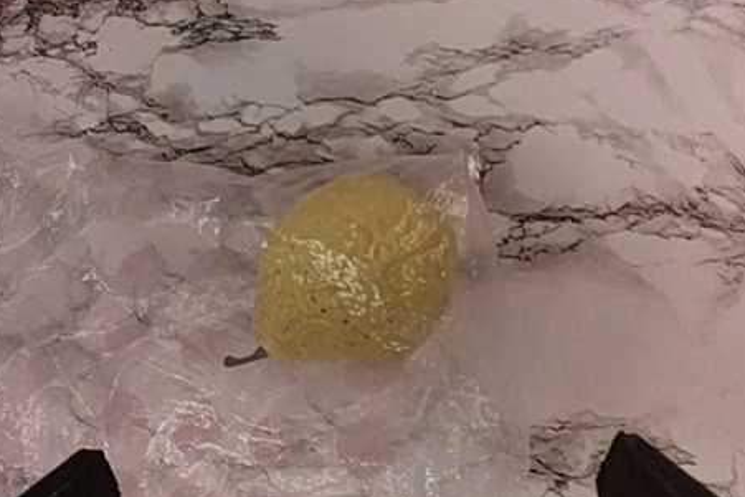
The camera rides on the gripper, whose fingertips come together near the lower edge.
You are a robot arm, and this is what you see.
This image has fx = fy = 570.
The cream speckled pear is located 10.2cm from the end effector's fingertips.
